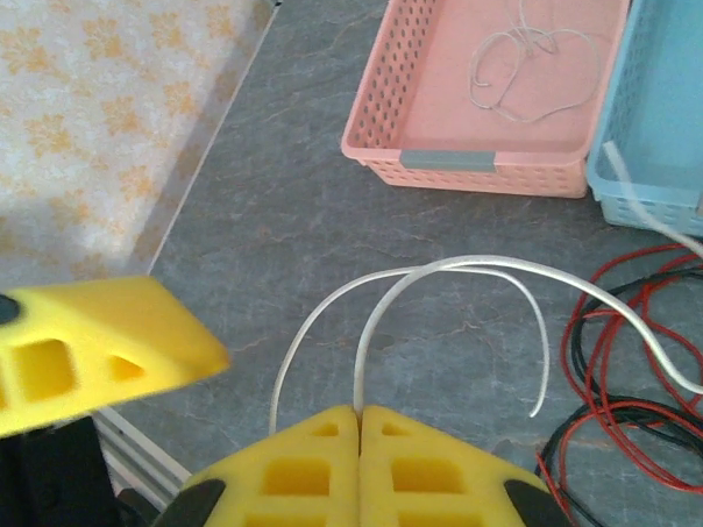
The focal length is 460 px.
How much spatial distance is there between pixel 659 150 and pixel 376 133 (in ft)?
0.796

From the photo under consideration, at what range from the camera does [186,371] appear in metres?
0.086

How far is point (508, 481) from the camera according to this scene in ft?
0.205

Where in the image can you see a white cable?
(449, 264)

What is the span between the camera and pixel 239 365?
49.6 centimetres

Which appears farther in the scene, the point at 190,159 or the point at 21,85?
the point at 190,159

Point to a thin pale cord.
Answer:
[533, 70]

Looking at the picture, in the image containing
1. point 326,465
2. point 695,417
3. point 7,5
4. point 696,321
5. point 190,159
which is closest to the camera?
point 326,465

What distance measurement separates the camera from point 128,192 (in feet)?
2.164

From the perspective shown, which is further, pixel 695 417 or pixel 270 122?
pixel 270 122

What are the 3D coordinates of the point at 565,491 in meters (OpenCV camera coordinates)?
(0.149, 0.159, 0.312)

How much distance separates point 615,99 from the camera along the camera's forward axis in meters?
0.307

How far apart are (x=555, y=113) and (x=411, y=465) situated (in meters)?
0.414

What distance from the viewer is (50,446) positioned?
13.9 cm

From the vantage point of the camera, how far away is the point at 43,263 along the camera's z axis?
59.3cm

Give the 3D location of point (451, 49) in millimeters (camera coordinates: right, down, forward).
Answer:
(109, -234, 490)

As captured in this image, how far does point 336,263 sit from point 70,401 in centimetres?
39.4

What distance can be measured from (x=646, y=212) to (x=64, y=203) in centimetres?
64.7

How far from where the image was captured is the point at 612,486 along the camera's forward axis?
301mm
